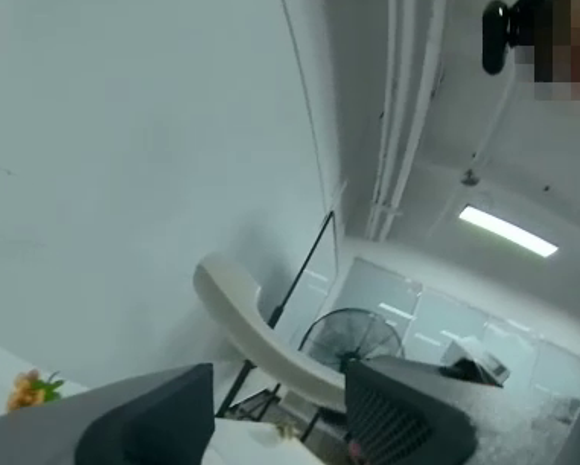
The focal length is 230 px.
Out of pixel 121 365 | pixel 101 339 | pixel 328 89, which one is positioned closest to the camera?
pixel 101 339

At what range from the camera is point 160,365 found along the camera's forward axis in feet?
2.658

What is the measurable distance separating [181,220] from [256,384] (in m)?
2.201

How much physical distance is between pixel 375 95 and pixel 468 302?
2921mm

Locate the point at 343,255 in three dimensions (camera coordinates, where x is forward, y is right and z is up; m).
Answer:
(3.377, 0.795, -0.335)

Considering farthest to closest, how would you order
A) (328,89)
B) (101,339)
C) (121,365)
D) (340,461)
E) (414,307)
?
(414,307), (340,461), (328,89), (121,365), (101,339)

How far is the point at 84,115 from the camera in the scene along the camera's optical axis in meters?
0.370

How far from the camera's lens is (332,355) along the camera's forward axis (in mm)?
1478

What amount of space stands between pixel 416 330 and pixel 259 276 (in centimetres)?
248.6

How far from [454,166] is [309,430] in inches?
126.32

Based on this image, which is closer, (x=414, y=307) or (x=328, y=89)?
(x=328, y=89)

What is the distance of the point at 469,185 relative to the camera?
183.8 cm

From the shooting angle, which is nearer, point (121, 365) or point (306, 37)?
point (121, 365)

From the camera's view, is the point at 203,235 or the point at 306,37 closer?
the point at 203,235

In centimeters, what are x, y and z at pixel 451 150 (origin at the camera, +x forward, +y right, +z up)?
(258.4, 206.2, 107.6)

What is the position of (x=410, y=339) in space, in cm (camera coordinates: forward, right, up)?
(266.0, 159.4, -136.9)

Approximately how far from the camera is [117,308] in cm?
57.9

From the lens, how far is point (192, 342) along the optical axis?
0.976 m

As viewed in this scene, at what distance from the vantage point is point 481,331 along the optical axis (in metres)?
2.470

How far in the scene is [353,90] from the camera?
1839 millimetres

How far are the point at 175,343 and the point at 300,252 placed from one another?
1.272 m

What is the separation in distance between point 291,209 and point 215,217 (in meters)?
0.684

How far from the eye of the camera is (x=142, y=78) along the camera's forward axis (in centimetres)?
45.6
